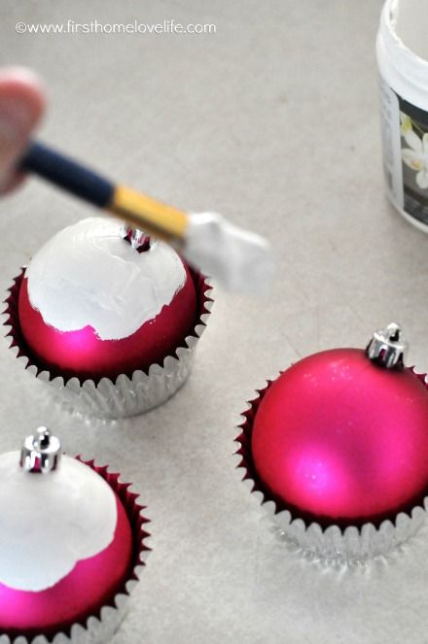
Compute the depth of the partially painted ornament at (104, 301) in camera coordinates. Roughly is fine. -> around 70 cm
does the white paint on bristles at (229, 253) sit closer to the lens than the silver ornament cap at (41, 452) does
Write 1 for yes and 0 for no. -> 1
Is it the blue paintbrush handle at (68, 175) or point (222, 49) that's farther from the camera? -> point (222, 49)
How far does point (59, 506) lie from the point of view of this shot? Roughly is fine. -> around 64 cm
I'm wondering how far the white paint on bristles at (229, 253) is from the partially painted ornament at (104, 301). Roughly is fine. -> around 19 cm
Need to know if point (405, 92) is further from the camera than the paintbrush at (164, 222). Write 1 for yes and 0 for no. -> 1
